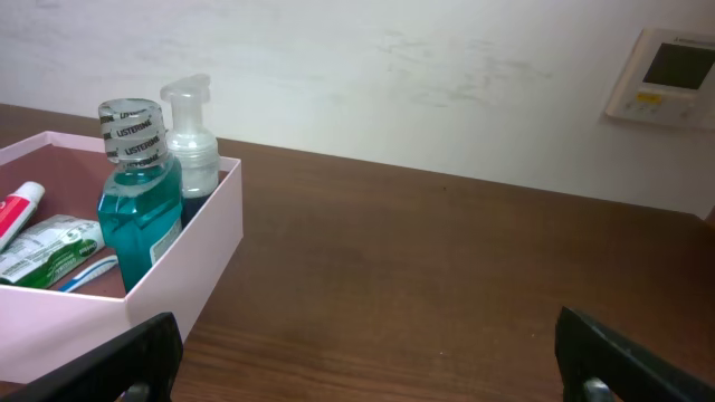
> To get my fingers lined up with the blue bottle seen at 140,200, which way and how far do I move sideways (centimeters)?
Left 12.4 cm
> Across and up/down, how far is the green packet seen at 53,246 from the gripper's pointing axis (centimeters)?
Left 25.5 cm / down 9.0 cm
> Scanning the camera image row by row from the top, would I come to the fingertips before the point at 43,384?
Yes
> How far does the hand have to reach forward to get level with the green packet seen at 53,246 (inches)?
About 7.3 in
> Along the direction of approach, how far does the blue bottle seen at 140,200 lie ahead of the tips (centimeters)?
About 11.6 cm
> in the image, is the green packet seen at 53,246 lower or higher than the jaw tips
Higher
